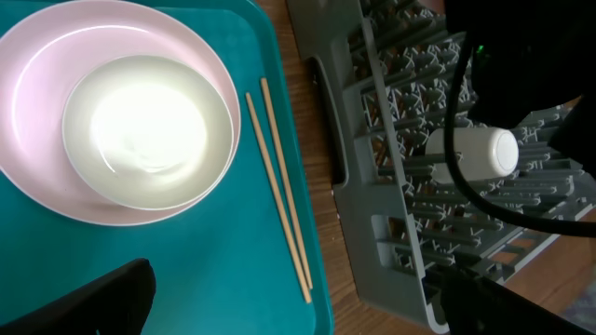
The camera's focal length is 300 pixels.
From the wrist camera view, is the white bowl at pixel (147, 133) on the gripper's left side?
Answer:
Yes
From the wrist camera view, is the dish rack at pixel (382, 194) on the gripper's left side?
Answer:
No
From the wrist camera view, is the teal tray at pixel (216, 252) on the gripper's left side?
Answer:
Yes
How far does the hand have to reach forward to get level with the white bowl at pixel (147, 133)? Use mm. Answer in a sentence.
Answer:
In the gripper's forward direction, the gap from the tips to the white bowl at pixel (147, 133) measures 181 mm.
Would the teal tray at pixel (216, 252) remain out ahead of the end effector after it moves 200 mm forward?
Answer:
No
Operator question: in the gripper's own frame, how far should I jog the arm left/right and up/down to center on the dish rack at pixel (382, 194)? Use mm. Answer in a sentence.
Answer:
The in-plane displacement from the gripper axis to the dish rack at pixel (382, 194) amounts to 82 mm right and 81 mm down.
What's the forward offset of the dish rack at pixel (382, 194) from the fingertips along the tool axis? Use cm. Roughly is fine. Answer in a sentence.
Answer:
The approach depth from the fingertips to the dish rack at pixel (382, 194) is about 18 cm.
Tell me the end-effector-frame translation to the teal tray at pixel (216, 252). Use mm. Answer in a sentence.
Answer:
The TCP reaches the teal tray at pixel (216, 252) after a tool-frame translation of 80 mm left, 131 mm down and 157 mm forward.
